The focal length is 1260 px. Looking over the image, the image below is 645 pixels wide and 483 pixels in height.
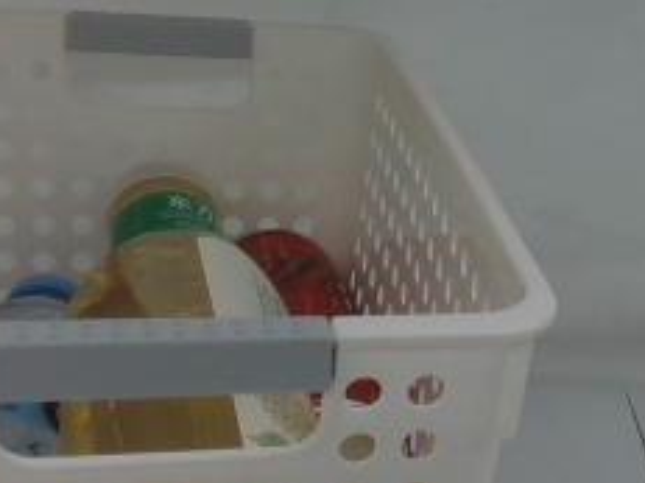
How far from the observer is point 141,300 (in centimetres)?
37.6

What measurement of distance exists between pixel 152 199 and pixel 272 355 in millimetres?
195

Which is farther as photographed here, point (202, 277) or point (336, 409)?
point (202, 277)

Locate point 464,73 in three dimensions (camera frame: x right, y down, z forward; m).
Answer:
(0.060, -0.071, 0.530)

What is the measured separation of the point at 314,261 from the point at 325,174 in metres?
0.041

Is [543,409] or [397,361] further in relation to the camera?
[543,409]

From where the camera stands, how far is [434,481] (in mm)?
324

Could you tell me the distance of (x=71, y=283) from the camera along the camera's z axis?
0.518 metres

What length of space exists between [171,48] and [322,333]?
234 mm

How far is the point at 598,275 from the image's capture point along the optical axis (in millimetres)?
574

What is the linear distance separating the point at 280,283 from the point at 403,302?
0.234ft

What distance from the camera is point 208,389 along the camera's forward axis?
28.4cm

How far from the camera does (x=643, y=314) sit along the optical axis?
579mm

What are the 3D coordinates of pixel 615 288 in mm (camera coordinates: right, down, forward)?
(135, 22, 577)

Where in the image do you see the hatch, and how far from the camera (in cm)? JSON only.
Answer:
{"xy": [584, 462], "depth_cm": 48.1}

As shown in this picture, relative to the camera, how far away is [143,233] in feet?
1.436

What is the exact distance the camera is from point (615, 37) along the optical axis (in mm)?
522

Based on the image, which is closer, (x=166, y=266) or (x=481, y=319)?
(x=481, y=319)
